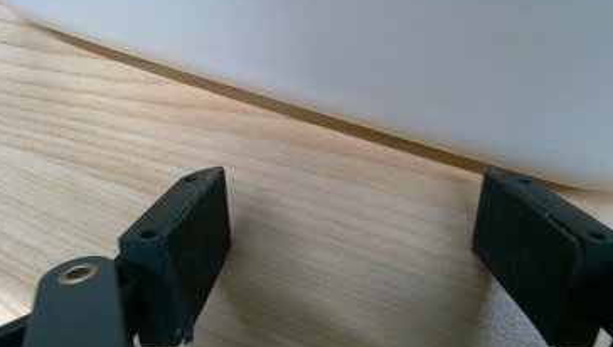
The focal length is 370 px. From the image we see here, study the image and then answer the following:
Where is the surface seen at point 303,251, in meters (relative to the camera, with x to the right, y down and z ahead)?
(-0.001, 0.022, 0.103)

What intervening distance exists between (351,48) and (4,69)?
13.1cm

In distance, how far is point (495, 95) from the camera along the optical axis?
0.09 m

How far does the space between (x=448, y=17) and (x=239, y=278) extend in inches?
3.38

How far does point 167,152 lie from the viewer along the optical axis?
0.12 m

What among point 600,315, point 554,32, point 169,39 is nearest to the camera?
point 600,315

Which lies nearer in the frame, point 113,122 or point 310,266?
point 310,266

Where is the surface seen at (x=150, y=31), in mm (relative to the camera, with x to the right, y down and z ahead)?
(-46, -42, 112)

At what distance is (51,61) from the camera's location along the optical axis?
5.61 inches

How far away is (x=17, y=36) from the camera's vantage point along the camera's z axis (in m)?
0.15

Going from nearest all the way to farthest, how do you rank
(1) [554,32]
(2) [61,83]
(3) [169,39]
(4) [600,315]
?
1. (4) [600,315]
2. (1) [554,32]
3. (3) [169,39]
4. (2) [61,83]

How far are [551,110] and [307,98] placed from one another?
0.07 metres

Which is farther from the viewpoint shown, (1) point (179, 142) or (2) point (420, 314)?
(1) point (179, 142)

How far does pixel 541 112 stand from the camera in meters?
0.09

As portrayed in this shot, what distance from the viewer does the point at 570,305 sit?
2.39 inches

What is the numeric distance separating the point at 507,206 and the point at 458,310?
34 millimetres

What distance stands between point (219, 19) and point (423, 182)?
0.251 ft

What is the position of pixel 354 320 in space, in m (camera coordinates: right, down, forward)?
(0.012, 0.038, 0.093)

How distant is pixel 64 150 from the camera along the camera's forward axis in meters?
0.12

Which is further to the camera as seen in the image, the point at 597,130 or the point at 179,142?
the point at 179,142

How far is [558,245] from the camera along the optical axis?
0.205 feet

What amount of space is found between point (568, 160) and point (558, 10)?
39 mm

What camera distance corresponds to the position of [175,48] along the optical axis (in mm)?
114
